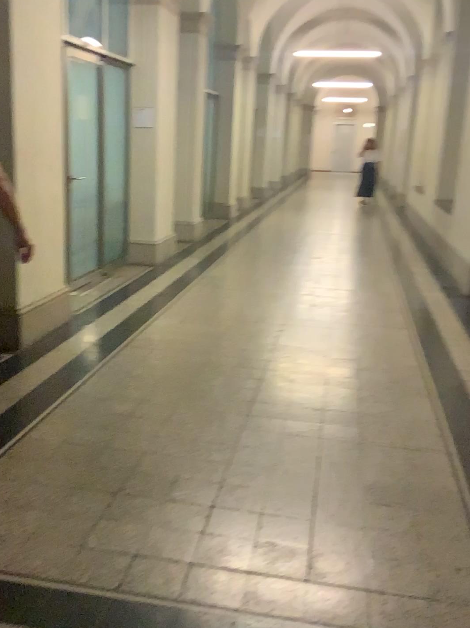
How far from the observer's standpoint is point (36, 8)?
4.46 meters

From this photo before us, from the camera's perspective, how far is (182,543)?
8.41 ft

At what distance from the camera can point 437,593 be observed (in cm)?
238

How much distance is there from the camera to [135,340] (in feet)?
16.2

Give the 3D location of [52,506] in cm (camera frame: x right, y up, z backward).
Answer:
(-72, -76, -276)

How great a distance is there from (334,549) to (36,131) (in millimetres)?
3345

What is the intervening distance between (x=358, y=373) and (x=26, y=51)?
2.95 metres

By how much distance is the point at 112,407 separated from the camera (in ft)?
12.5

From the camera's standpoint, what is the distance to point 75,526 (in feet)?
8.62

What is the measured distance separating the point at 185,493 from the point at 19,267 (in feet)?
7.92

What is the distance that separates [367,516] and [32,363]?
93.8 inches

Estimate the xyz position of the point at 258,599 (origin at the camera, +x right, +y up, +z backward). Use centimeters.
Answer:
(7, -92, -228)

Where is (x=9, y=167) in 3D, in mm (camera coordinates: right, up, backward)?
(-1455, 942, -4485)

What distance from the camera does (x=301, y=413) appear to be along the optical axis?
384 centimetres

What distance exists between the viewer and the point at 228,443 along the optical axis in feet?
11.3

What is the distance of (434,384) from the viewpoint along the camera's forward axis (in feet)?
14.5
